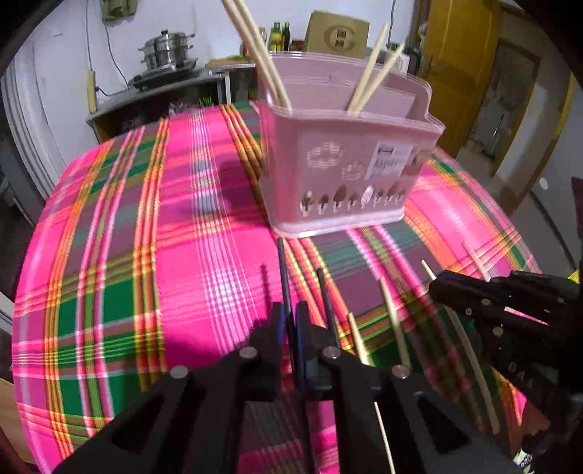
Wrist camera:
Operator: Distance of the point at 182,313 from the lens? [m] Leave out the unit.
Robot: 0.148
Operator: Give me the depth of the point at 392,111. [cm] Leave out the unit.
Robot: 15.9
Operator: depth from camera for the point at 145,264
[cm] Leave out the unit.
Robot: 16.8
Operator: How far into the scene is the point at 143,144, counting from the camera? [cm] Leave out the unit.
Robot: 29.8
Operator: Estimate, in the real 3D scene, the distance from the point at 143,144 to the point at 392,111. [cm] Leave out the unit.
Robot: 38.0
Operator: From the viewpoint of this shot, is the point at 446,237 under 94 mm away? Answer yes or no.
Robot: no
